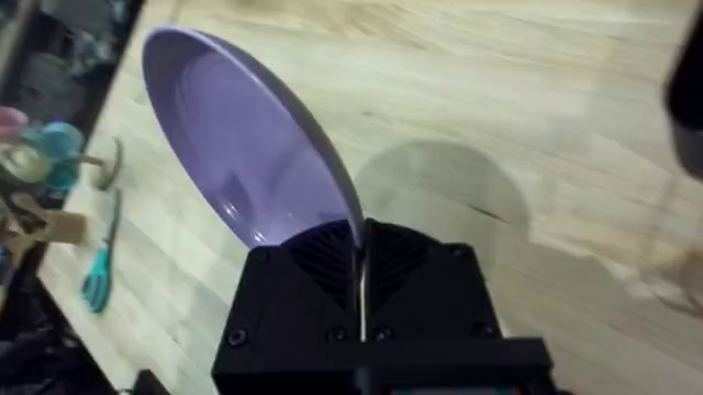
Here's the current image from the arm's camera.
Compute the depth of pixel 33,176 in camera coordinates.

638 mm

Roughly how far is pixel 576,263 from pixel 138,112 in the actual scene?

736 mm

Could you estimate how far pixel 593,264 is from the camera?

304 mm

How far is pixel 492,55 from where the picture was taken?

382 mm

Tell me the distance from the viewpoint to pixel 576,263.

310 mm

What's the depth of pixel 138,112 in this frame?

734 mm

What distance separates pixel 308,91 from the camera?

506 mm

